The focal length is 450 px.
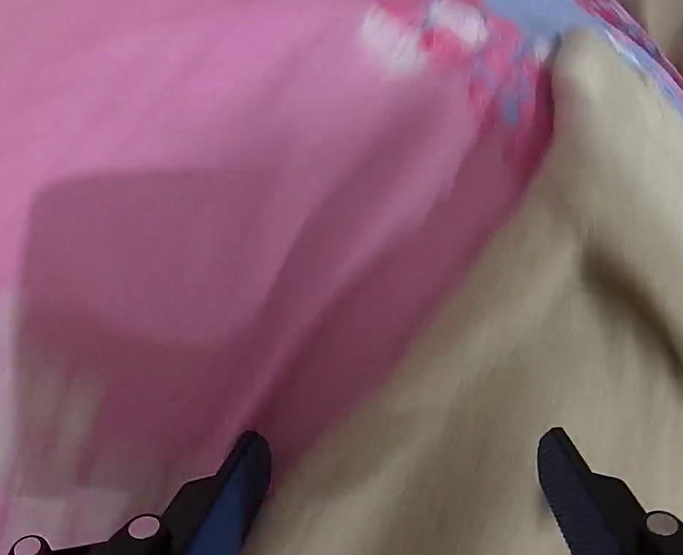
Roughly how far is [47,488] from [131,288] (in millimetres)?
56

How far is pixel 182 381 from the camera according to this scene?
0.350 ft

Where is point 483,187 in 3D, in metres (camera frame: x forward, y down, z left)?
(0.165, -0.035, -0.054)

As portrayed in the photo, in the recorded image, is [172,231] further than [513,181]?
No

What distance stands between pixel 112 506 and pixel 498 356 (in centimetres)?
12.1

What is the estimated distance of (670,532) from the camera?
0.05 meters

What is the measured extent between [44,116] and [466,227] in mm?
148

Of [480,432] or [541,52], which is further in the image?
[541,52]

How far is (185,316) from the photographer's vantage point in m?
0.11

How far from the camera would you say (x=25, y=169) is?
0.10m

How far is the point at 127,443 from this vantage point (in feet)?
0.32

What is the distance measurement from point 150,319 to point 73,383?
1.05 inches

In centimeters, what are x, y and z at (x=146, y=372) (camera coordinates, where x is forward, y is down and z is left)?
(10.4, 2.3, 5.0)

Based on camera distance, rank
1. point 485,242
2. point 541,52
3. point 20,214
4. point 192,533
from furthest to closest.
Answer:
point 541,52 → point 485,242 → point 20,214 → point 192,533

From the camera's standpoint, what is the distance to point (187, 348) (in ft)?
0.36

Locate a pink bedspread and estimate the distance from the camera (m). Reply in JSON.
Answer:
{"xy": [112, 171], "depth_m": 0.116}

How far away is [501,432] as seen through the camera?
5.01 inches

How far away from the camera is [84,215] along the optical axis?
0.360 ft
